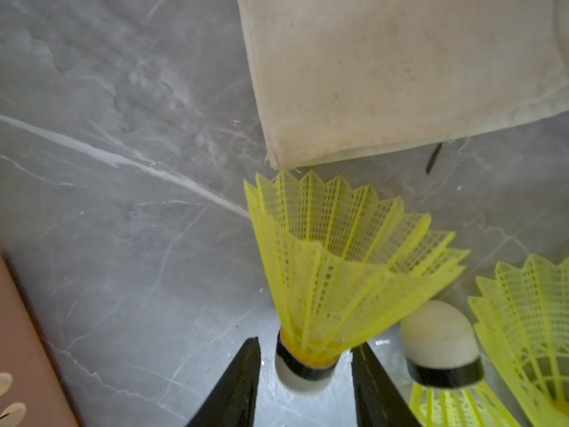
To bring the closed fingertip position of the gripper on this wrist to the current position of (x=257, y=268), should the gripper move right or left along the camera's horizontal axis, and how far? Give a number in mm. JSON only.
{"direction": "left", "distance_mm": 19}

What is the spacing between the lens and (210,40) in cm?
10.8

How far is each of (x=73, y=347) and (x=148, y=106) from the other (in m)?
0.126

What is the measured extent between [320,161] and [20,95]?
5.91 inches

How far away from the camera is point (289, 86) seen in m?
0.100

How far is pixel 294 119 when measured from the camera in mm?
101

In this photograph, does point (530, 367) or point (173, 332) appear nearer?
point (530, 367)

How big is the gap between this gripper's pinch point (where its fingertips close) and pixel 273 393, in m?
0.042

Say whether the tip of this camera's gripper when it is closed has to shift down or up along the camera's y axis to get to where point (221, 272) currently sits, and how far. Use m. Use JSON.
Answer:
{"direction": "up", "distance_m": 0.025}

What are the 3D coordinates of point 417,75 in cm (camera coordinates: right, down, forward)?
(5.1, -4.9, 8.9)

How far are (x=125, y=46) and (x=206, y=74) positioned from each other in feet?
0.135

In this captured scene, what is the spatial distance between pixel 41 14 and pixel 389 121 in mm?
166

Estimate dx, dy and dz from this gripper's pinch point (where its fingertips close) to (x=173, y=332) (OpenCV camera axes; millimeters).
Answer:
(-63, 5, 31)

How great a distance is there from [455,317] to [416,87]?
3.19 inches

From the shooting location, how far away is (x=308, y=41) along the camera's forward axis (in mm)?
98

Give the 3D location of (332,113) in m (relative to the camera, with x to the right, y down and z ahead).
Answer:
(0.020, -0.038, 0.097)

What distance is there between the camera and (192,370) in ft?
0.412

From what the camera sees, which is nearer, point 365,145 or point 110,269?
point 365,145

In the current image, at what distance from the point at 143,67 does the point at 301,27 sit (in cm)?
7.3

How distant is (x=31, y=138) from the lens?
0.128m

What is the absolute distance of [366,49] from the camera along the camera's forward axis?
92 mm

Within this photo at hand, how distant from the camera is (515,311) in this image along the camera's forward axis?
9.1 centimetres

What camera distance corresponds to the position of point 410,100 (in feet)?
0.296

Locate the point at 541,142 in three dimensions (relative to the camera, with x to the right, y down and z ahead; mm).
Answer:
(101, -26, 88)
